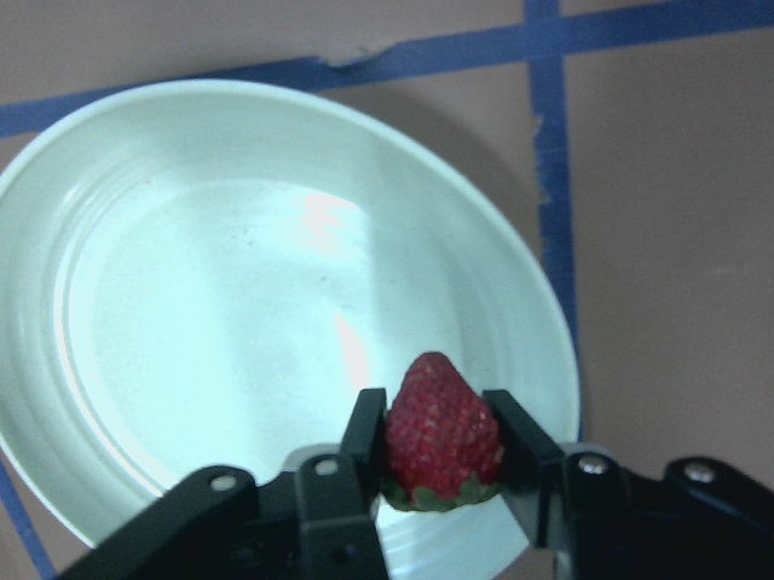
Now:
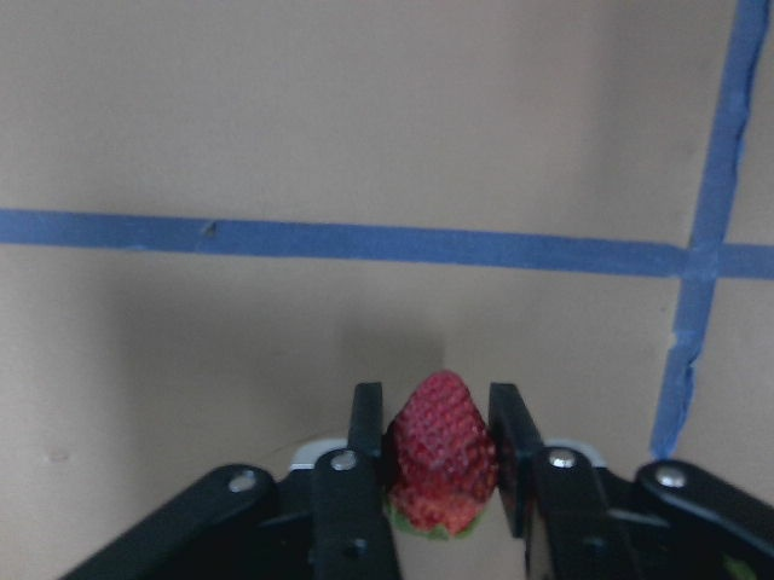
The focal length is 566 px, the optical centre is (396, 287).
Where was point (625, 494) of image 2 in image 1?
on the gripper
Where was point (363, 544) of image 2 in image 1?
on the gripper
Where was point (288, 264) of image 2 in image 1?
out of view
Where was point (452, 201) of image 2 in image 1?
out of view
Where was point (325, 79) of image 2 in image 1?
out of view
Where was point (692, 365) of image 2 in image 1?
out of view
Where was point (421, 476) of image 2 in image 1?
moved
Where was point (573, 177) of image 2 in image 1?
out of view
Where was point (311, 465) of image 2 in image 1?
on the gripper
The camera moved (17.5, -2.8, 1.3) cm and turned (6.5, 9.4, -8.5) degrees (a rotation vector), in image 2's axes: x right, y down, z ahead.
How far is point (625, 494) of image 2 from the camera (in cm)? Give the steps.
In image 1: it moves with the camera, so can't triangulate
Depth by eye ≈ 10.9 cm
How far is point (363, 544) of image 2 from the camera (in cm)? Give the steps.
In image 1: it moves with the camera, so can't triangulate
Depth by eye ≈ 8.1 cm
